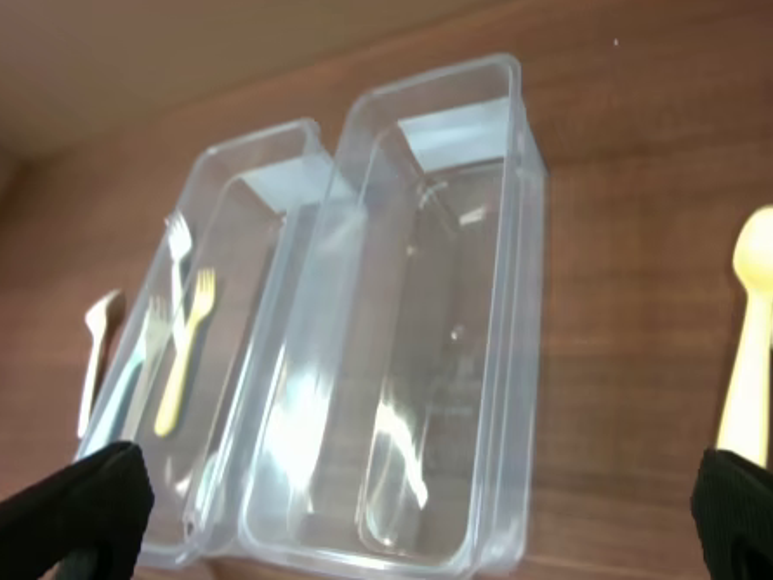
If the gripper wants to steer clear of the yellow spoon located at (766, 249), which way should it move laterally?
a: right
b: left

b: left

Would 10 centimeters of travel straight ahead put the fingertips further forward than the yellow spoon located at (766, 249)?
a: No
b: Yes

a: No

